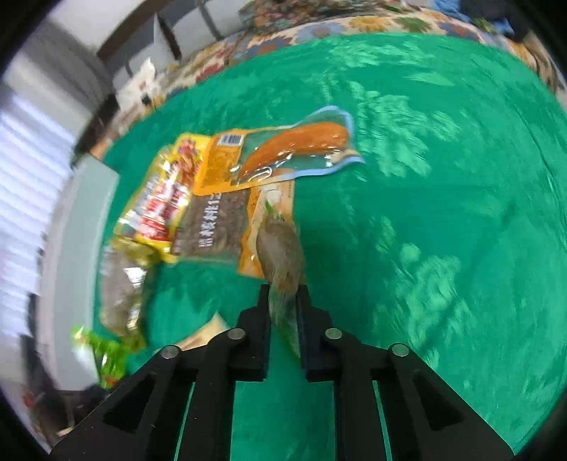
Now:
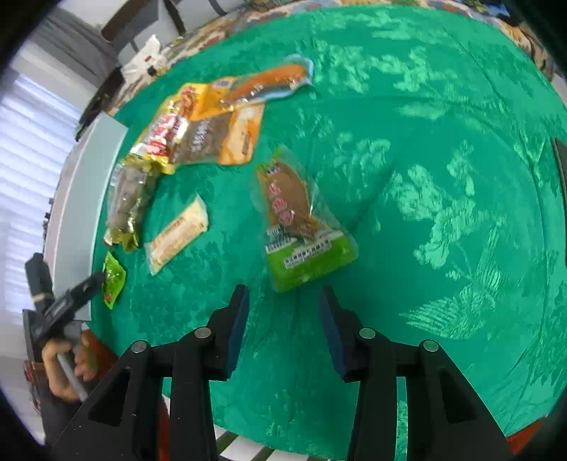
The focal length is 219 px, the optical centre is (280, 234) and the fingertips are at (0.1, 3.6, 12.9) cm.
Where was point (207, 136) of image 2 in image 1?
[219, 225]
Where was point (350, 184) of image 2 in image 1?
[415, 319]
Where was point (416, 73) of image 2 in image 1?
[473, 142]
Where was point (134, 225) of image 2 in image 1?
[136, 324]
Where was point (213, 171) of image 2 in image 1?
[232, 278]
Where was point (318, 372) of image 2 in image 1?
out of view
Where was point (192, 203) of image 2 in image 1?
[210, 321]
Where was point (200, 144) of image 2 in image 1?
[209, 236]
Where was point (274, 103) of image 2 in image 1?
[308, 181]
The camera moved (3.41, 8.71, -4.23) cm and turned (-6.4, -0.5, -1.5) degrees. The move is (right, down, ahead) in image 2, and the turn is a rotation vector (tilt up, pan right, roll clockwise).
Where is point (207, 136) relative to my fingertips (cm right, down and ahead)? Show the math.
Same point in image 1: (219, 225)
Lens distortion: too large to triangulate
Depth by eye ≈ 23.3 cm
Right of the camera ≈ -8.7 cm
Down from the camera ≈ -11.8 cm
From the fingertips = (right, down, depth) − fingertips = (-8.7, -11.8, 23.3) − (0.1, 3.6, 12.9) = (-8.8, -15.4, 10.4) cm
Between the fingers? no
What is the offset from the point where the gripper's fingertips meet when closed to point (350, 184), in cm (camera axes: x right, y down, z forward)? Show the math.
Same point in image 1: (415, 319)
Lens distortion: too large to triangulate
Depth by eye ≈ 16.7 cm
Right of the camera ≈ 5.7 cm
Down from the camera ≈ -4.1 cm
From the fingertips = (right, down, depth) − fingertips = (5.7, -4.1, 16.7) − (0.1, 3.6, 12.9) = (5.6, -7.7, 3.8) cm
Between the fingers? no
